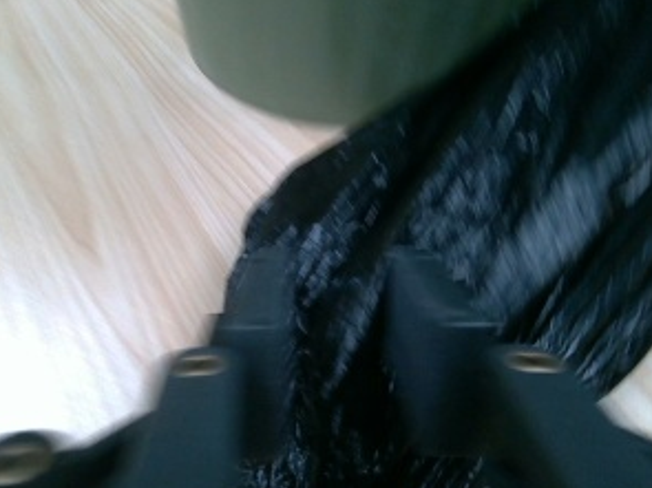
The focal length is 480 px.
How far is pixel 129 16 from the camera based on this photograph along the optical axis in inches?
9.96

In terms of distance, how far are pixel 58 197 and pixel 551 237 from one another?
0.17 meters

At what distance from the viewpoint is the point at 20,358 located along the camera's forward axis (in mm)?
147

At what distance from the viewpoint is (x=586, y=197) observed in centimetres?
13.5

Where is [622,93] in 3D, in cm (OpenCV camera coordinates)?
(8.6, -4.4, 14.5)

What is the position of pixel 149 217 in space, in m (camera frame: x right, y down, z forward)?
(-0.068, -0.010, 0.181)

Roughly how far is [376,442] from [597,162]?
0.10m

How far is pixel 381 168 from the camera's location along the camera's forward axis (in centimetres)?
12.6

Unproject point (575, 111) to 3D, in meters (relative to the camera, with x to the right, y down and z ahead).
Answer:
(0.071, -0.038, 0.141)

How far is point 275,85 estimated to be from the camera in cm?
20.2

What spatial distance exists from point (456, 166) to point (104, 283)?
0.12 metres

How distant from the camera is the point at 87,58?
0.23m

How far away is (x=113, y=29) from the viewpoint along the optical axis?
0.24 meters

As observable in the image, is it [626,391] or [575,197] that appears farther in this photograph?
[626,391]

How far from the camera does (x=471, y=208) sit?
0.12m

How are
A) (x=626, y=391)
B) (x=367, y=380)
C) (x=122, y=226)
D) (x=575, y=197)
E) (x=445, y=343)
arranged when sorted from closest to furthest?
1. (x=445, y=343)
2. (x=367, y=380)
3. (x=575, y=197)
4. (x=626, y=391)
5. (x=122, y=226)

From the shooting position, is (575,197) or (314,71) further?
(314,71)

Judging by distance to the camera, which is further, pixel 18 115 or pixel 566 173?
pixel 18 115

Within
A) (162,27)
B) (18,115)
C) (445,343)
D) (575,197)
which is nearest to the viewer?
(445,343)

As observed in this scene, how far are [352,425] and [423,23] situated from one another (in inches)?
5.39

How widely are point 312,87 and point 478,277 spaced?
11.5 centimetres

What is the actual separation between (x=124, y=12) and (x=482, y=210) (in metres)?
0.23

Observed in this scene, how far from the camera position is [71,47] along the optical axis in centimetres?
23.5
